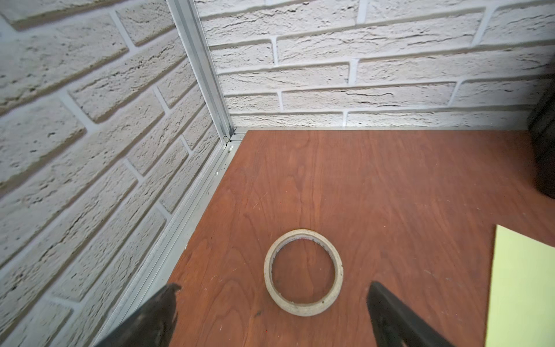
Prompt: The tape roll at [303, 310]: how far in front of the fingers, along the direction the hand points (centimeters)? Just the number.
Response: 6.5

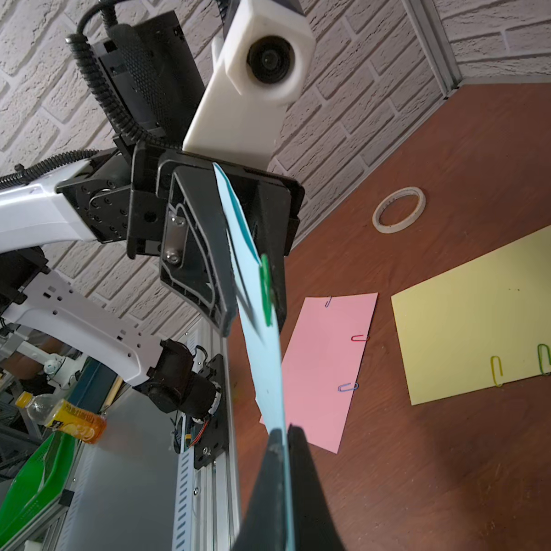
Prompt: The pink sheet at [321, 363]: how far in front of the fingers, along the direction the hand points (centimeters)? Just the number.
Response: 28.9

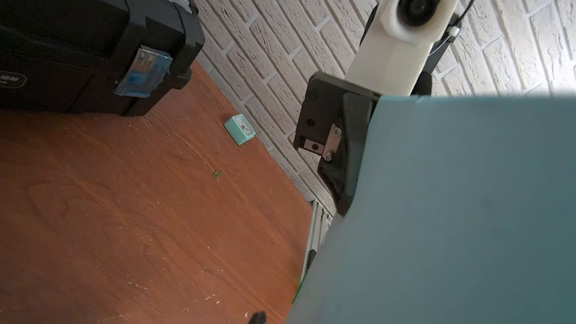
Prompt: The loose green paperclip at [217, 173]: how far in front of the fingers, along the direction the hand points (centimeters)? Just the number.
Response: 37.2

